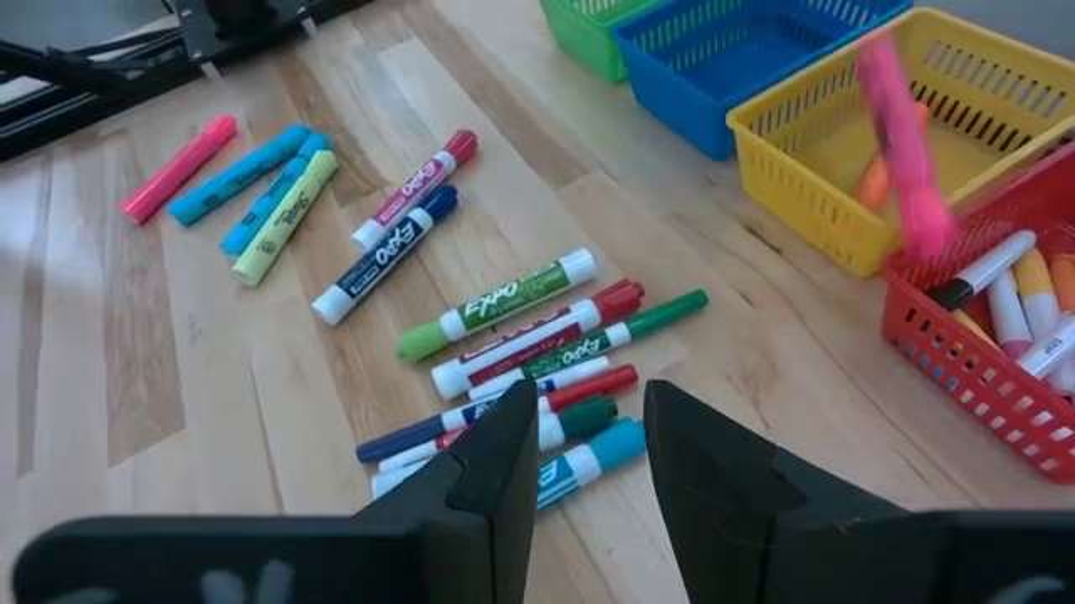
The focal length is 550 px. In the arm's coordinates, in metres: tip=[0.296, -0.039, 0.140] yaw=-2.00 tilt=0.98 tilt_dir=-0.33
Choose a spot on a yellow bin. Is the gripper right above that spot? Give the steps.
Yellow bin: pixel (840, 126)
Spot straight below the gripper: (619, 553)
Gap right in the picture ≈ 0.160 m
Gap up in the picture ≈ 0.241 m
Picture right, in the arm's axes = (cos(yaw), sin(yaw)) = (cos(-2.00), sin(-2.00)) = (-0.416, -0.909)
Picture up, in the arm's axes = (-sin(yaw), cos(yaw)) = (0.909, -0.416)
Move = gap right * picture right + gap up * picture up = 0.160 * (-0.416, -0.909) + 0.241 * (0.909, -0.416) = (0.153, -0.246) m
Target = tip + move = (0.296, -0.039) + (0.153, -0.246) = (0.449, -0.285) m
Length of the move = sqrt(0.153^2 + (-0.246)^2) = 0.290 m
Lined up (within 0.02 m)? 0.290 >= 0.02, so no
